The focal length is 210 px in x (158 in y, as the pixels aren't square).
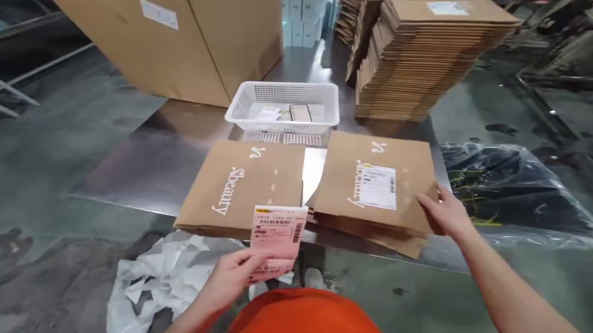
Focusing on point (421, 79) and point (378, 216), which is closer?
point (378, 216)

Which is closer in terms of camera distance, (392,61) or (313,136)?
(392,61)

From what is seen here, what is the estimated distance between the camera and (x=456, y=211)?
42.0 centimetres

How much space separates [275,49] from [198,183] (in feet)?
3.38

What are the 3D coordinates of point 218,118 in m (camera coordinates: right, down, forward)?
(-0.349, -0.288, 0.878)

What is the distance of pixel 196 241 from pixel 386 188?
3.814 feet

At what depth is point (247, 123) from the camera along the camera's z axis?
31.30 inches

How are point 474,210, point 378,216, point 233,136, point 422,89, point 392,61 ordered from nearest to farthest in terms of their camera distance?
point 378,216 → point 392,61 → point 422,89 → point 233,136 → point 474,210

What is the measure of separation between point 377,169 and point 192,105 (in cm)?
89.4

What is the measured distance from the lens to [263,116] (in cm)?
86.3

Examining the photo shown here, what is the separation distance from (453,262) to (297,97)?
84.2cm

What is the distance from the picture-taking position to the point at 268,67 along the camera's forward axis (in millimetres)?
1044

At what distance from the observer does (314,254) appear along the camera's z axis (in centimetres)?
123.5

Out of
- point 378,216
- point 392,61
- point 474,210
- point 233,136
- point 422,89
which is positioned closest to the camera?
point 378,216

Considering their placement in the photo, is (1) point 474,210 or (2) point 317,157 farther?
(1) point 474,210

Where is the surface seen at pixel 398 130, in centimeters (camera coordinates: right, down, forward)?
(40.4, -19.4, 82.8)

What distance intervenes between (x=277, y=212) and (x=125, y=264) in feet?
4.79

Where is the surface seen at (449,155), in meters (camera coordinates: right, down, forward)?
(0.627, -0.065, 0.882)

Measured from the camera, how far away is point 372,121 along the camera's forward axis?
833 millimetres

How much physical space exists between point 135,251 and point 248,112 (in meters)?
1.30

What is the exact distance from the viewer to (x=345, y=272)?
1.23 meters

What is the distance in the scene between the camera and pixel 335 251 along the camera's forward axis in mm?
1258

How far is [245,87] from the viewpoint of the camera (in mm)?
808
